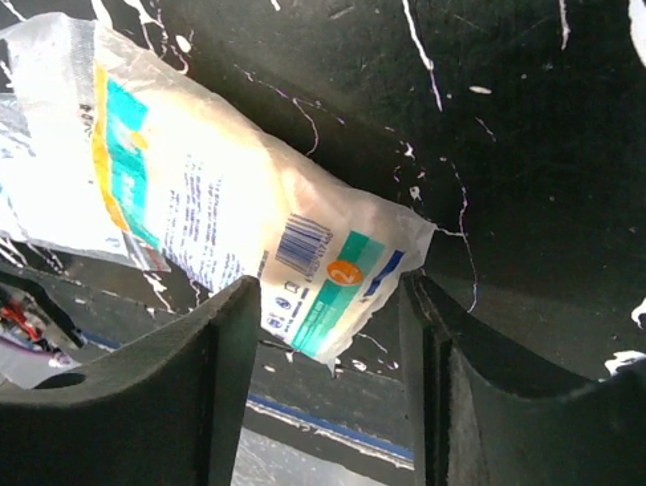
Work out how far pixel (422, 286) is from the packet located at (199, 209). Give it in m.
approx. 0.066 meters

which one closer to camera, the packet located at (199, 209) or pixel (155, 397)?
pixel (155, 397)

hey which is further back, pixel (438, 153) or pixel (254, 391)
pixel (254, 391)

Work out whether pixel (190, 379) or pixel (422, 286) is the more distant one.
pixel (422, 286)

